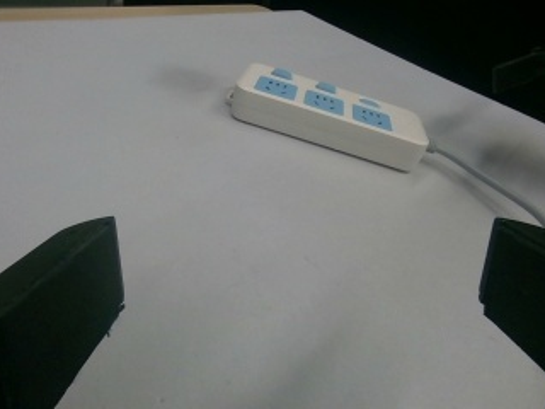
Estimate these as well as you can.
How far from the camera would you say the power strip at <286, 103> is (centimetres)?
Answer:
30
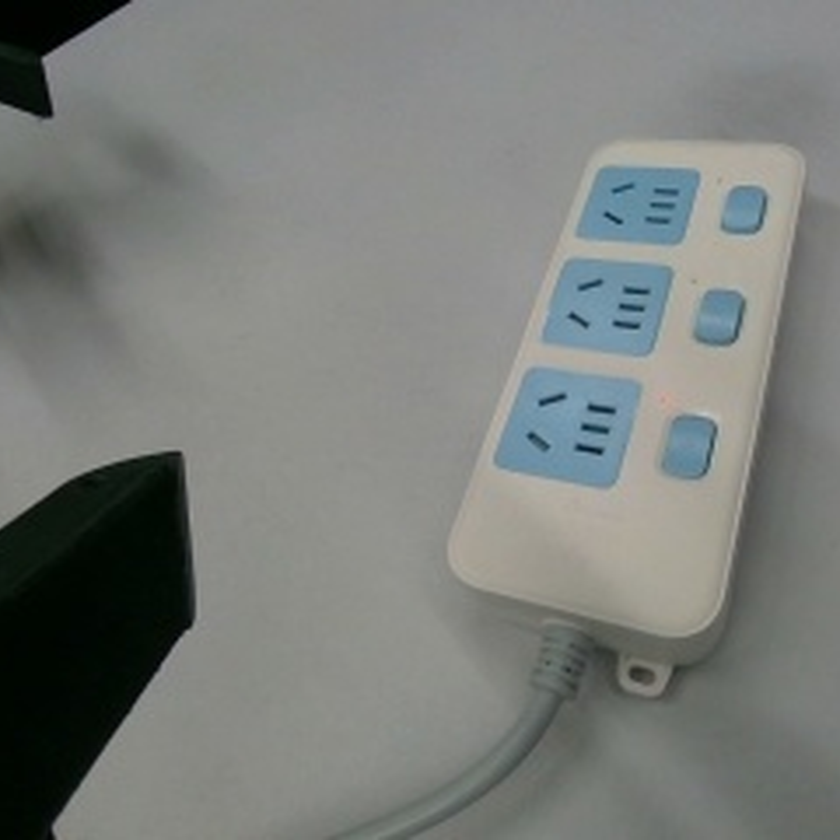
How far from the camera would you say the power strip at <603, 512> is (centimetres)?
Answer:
19
